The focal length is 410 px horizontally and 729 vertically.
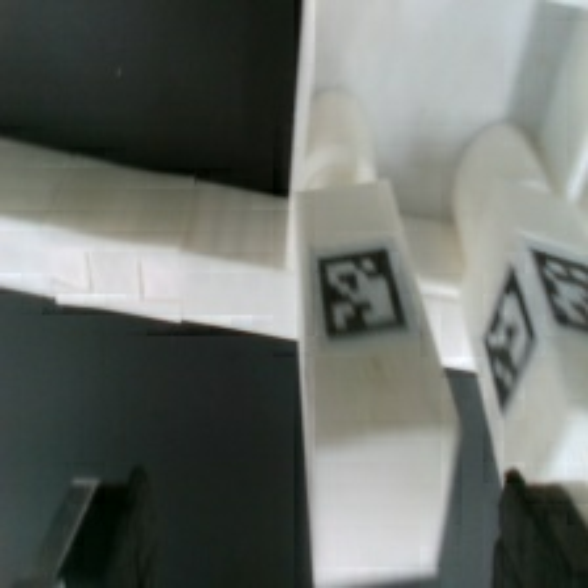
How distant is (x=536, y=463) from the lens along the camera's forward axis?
11.9cm

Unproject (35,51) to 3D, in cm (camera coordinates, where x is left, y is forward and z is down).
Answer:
(10.7, 16.9, -5.5)

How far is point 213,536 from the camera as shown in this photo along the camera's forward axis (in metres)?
0.287

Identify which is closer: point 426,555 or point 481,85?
point 426,555

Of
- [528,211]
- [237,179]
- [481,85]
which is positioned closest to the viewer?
[528,211]

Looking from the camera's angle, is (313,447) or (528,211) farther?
(528,211)

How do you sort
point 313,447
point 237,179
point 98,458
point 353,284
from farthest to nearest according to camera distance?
point 98,458 → point 237,179 → point 353,284 → point 313,447

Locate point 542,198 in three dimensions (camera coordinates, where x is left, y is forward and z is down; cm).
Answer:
(-8.9, 15.2, -1.9)

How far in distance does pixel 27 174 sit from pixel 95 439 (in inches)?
4.37

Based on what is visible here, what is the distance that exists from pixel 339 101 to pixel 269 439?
0.434 ft

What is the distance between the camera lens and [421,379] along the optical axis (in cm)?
9.8

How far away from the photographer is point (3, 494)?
0.274 metres

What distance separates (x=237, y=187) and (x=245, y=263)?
2.9 cm

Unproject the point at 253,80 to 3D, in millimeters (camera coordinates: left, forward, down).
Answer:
(19, 171, -49)

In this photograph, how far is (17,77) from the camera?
17.3 centimetres

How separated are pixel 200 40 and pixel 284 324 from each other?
0.243ft

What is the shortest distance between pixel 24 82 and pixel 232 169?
0.288ft

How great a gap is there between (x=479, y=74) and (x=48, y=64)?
0.175 m

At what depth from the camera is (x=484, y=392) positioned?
0.149 meters

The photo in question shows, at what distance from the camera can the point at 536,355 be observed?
0.123 m

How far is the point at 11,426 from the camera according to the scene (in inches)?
9.88

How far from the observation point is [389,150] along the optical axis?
0.179 m

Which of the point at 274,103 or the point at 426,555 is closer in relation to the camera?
the point at 426,555
